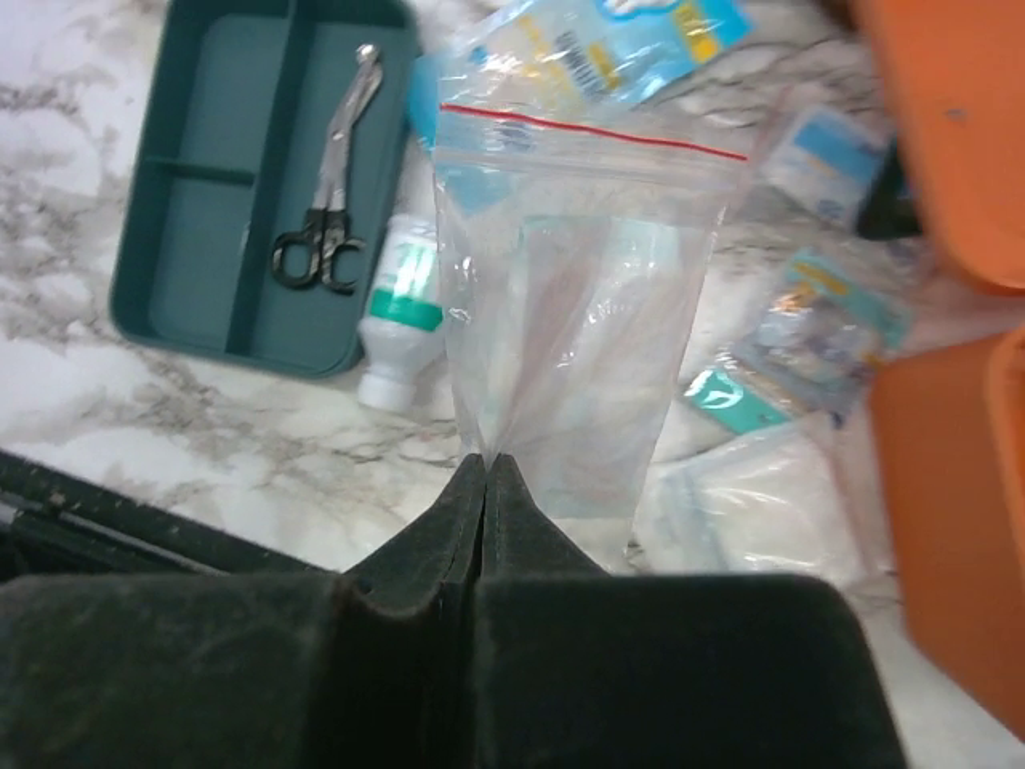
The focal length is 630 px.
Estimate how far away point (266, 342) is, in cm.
37.0
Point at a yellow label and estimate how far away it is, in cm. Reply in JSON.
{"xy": [695, 31], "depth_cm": 32.2}
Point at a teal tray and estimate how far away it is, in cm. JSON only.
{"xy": [253, 72], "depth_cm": 37.9}
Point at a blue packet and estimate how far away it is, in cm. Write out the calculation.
Pixel: (564, 60)
Opposite edges: (412, 85), (750, 27)
Apparent span = sqrt((750 - 412)^2 + (85 - 27)^2) = 343 px
True span: about 18.0 cm
Depth = focal length * true span / apparent span = 630 * 18.0 / 343 = 33.1 cm
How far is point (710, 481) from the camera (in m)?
0.309
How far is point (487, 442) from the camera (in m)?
0.144
